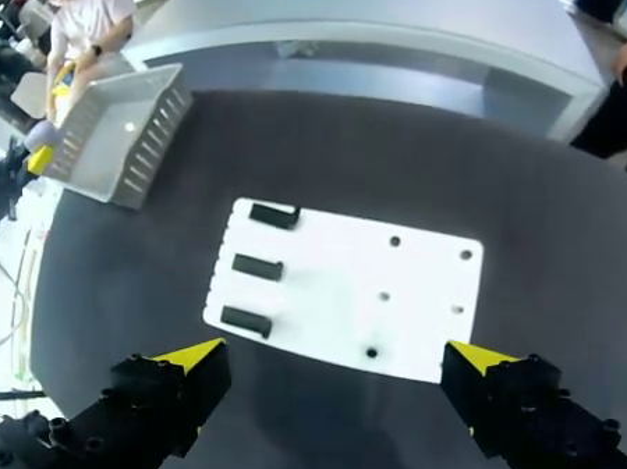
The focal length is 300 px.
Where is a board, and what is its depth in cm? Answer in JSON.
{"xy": [351, 287], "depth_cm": 30.7}
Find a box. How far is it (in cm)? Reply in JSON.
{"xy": [120, 135], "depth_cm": 41.8}
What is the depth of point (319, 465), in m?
0.263
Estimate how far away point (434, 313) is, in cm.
29.1
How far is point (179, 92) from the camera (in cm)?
36.6
